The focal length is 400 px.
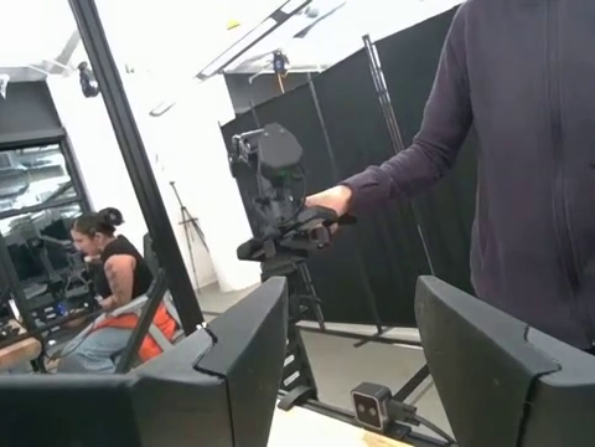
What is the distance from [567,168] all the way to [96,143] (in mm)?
4020

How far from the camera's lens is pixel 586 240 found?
514mm

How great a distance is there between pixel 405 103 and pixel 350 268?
1.07 metres

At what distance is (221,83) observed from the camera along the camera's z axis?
12.203 feet

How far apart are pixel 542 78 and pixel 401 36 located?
4.923ft

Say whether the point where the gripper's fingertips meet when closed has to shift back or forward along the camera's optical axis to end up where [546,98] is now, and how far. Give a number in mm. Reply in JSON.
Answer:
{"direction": "forward", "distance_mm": 397}

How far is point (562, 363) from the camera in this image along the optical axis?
0.193 ft

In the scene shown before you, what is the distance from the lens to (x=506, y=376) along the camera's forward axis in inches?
2.49

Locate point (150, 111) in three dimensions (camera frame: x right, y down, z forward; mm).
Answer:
(-1358, -1041, 3792)

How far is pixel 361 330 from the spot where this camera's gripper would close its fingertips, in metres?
2.60

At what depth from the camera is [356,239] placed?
7.907 ft

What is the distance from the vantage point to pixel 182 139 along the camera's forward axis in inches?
147.68

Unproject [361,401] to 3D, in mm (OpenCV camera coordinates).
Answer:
(80, 221, 491)

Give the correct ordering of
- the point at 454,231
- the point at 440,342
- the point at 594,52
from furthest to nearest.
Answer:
the point at 454,231, the point at 594,52, the point at 440,342

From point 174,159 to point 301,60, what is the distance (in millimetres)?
1504

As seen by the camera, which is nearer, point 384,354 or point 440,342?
point 440,342

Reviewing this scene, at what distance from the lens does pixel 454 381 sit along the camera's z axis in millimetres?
82

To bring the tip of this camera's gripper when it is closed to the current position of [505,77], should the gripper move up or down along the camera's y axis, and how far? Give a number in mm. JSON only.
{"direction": "up", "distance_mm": 223}

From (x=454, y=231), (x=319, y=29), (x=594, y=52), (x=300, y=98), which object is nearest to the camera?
(x=594, y=52)

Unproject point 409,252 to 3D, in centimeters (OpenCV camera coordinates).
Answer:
(61.5, 15.9, 216.7)

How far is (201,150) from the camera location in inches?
147.18

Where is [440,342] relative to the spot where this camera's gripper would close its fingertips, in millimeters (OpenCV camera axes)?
(16, 7, -21)

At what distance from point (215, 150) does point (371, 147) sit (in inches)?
78.93

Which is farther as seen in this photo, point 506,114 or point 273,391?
point 506,114

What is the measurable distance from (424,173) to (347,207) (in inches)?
6.19

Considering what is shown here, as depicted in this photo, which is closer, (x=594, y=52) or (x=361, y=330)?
(x=594, y=52)

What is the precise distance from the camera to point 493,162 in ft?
1.91
